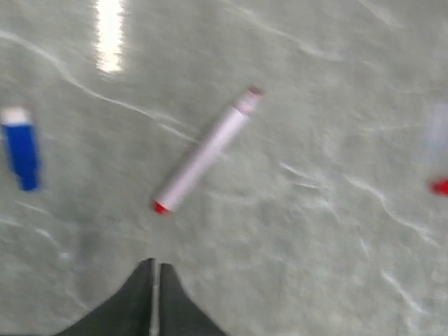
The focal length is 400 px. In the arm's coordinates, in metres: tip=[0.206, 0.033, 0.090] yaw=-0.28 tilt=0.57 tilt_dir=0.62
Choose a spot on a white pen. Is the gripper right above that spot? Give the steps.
White pen: at (233, 121)
Where the gripper would land: (106, 195)
Offset right in the picture ≈ 0.069 m
Offset up in the picture ≈ 0.038 m
Picture right, in the arm's axes = (cos(yaw), sin(yaw)) = (cos(-0.28), sin(-0.28)) = (0.961, -0.276)
Picture up, in the arm's axes = (-sin(yaw), cos(yaw)) = (0.276, 0.961)
Move = offset right × picture right + offset up × picture up = 0.069 × (0.961, -0.276) + 0.038 × (0.276, 0.961) = (0.077, 0.017) m
New position = tip + move = (0.206, 0.033) + (0.077, 0.017) = (0.283, 0.050) m
Distance to move = √(0.077² + 0.017²) = 0.079 m
Lined up (within 0.02 m)? 0.079 ≥ 0.02, so no
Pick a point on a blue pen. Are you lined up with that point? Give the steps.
Blue pen: at (17, 129)
Where the gripper would land: (106, 195)
Offset right in the picture ≈ -0.041 m
Offset up in the picture ≈ 0.040 m
Picture right, in the arm's axes = (cos(yaw), sin(yaw)) = (cos(-0.28), sin(-0.28)) = (0.961, -0.276)
Picture up, in the arm's axes = (-sin(yaw), cos(yaw)) = (0.276, 0.961)
Move = offset right × picture right + offset up × picture up = -0.041 × (0.961, -0.276) + 0.040 × (0.276, 0.961) = (-0.028, 0.050) m
New position = tip + move = (0.206, 0.033) + (-0.028, 0.050) = (0.178, 0.083) m
Distance to move = √((-0.028)² + 0.050²) = 0.057 m
Lined up (within 0.02 m)? 0.057 ≥ 0.02, so no
